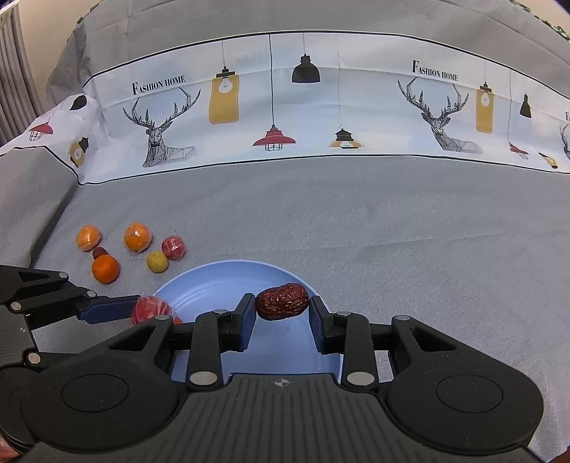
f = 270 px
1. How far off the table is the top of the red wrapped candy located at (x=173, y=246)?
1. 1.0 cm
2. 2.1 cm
2.
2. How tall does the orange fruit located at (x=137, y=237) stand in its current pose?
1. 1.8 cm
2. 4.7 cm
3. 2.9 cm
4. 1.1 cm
3.
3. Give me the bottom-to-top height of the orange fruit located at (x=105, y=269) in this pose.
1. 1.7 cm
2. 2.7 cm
2.
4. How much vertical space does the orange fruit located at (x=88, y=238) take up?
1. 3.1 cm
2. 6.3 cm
1.
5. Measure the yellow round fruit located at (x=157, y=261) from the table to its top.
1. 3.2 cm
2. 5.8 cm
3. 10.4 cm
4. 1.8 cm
4.
